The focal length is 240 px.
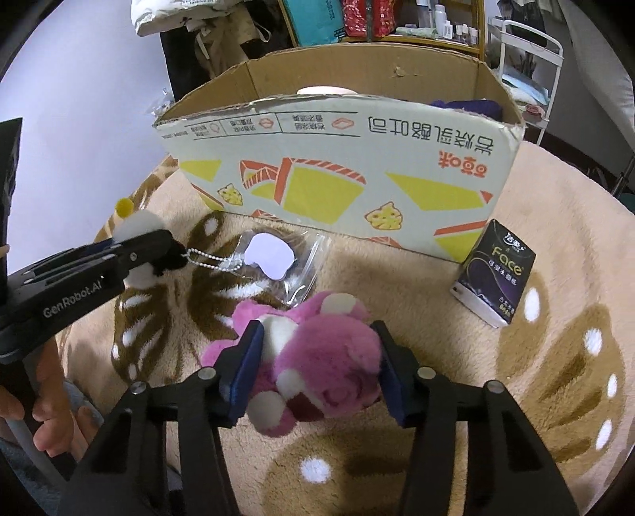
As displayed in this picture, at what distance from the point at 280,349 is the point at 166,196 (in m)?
0.29

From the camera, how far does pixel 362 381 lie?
0.09 m

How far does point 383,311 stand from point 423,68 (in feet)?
0.69

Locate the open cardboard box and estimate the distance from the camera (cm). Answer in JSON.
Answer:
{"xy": [337, 167], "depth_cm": 12.5}

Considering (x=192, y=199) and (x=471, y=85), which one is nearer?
(x=471, y=85)

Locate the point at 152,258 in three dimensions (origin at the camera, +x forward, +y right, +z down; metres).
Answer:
(0.137, -0.110, -0.003)

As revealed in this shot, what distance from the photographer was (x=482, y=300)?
0.12m

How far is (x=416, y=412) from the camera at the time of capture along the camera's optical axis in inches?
2.45

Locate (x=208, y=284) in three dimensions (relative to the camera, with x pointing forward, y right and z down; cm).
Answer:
(19.8, -9.4, 1.8)

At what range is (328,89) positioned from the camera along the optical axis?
6.12 inches

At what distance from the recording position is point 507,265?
12.6cm

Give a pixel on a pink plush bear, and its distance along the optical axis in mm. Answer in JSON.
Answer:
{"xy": [318, 357], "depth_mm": 86}

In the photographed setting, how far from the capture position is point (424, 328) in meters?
0.14

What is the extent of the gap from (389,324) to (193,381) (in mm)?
122

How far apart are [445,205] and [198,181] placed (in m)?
0.19

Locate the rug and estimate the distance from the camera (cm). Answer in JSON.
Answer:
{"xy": [516, 357], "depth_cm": 11.7}

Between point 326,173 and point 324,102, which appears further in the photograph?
point 326,173

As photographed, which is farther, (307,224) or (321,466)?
(307,224)

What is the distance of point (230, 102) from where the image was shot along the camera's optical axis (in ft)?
0.68

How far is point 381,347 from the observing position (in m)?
0.09

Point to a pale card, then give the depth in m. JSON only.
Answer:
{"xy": [274, 262], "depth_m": 0.177}

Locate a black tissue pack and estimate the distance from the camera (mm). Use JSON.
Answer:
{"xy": [494, 274], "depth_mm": 125}
